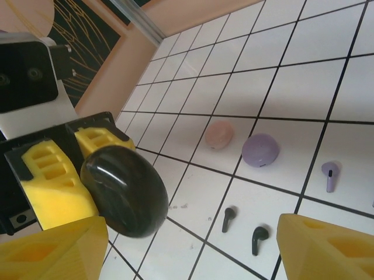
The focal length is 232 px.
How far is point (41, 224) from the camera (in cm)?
11.8
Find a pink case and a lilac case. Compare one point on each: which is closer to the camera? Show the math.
Pink case: pixel (219, 134), depth: about 37.5 cm
Lilac case: pixel (261, 149), depth: about 30.4 cm
Comparison: 30.4 < 37.5
Answer: lilac case
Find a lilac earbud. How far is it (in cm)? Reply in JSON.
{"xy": [330, 176], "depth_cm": 24.2}
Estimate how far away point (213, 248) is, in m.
0.30
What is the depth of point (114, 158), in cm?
10.2
